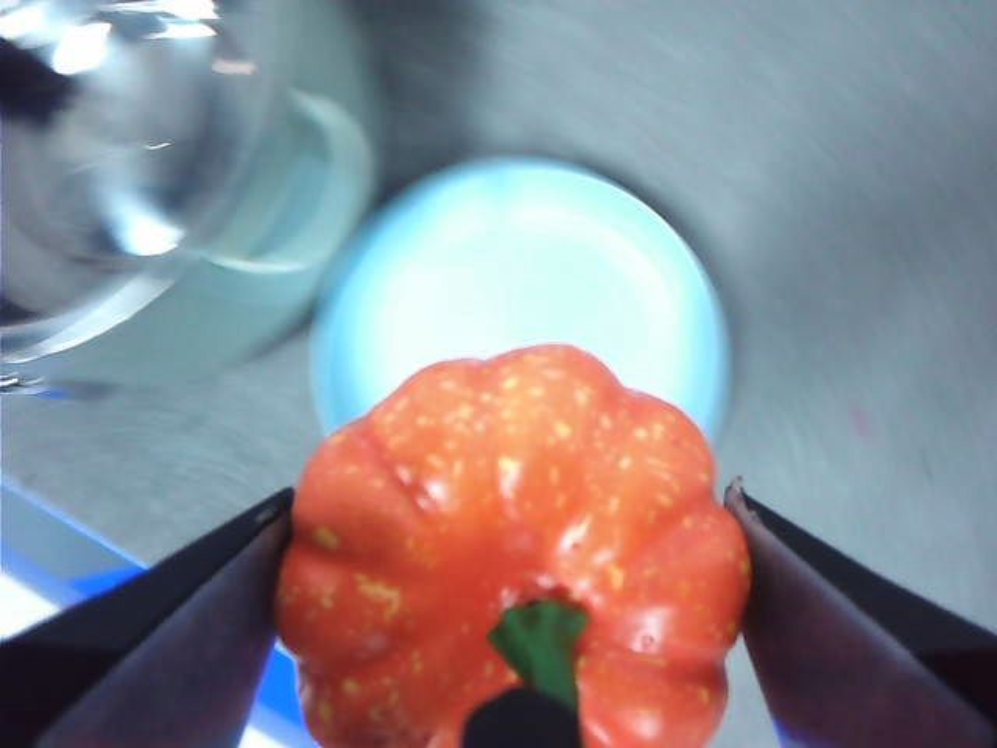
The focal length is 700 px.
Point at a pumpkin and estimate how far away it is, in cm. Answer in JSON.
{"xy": [514, 530], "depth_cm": 9.9}
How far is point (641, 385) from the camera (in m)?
0.364
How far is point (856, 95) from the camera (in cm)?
35.5
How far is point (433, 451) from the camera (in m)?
0.102
